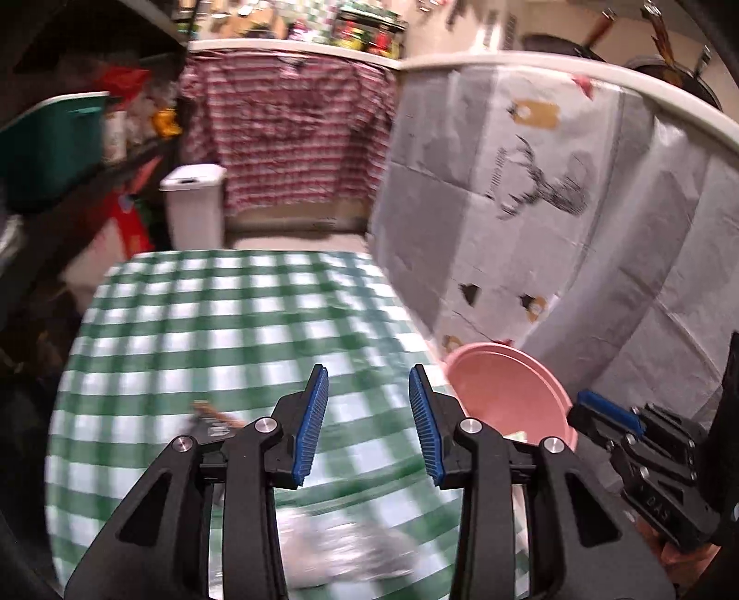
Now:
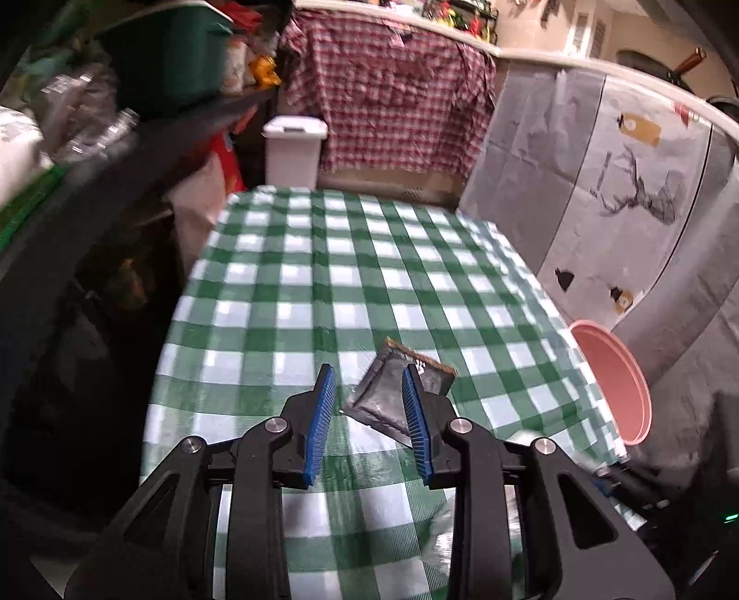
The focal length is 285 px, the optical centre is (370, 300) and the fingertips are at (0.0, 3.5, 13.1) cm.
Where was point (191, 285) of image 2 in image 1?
[71, 362]
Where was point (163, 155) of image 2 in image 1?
[42, 247]
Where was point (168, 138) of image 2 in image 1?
[46, 231]
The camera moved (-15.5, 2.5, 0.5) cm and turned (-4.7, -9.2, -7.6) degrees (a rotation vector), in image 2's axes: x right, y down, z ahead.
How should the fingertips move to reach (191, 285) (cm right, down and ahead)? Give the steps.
Match in image 1: (71, 362)
Lens distortion: too large to triangulate
Estimated depth ≈ 25.0 cm
Right of the camera ≈ -18.3 cm
Down from the camera ≈ -1.5 cm
Offset = (right, down, depth) - fingertips = (-18.3, -1.5, 25.0) - (0.0, 3.5, 13.1) = (-18.3, -5.0, 11.9) cm
Between the fingers? no
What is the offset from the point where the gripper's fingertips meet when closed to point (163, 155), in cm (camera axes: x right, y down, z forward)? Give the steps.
Match in image 1: (42, 247)
Lens distortion: too large to triangulate
Estimated depth ≈ 17.8 cm
Right of the camera ≈ -18.4 cm
Down from the camera ≈ -12.9 cm
Offset = (right, down, depth) - fingertips = (-18.4, -12.9, 17.8) - (0.0, 3.5, 13.1) = (-18.4, -16.4, 4.7) cm
Between the fingers? no
